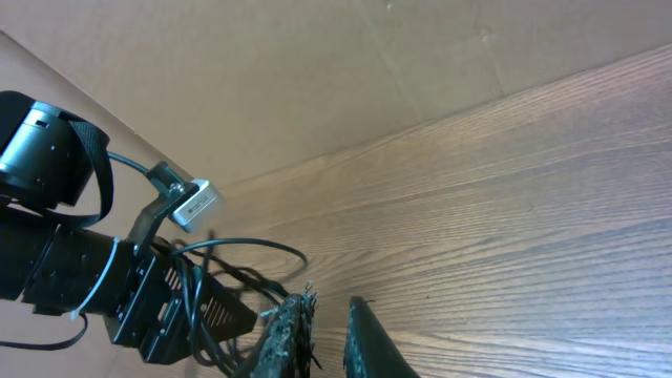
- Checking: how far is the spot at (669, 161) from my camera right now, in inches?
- Somewhere near 14.3 inches.
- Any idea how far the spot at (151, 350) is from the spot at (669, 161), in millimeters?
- About 522 millimeters, straight-line.
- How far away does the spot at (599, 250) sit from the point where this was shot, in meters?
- Roughly 0.354 meters from the viewpoint.
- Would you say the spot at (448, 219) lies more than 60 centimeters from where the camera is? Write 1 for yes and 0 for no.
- 0
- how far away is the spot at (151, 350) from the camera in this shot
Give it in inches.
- About 9.1 inches.
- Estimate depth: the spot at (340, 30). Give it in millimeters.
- About 531 millimeters from the camera.
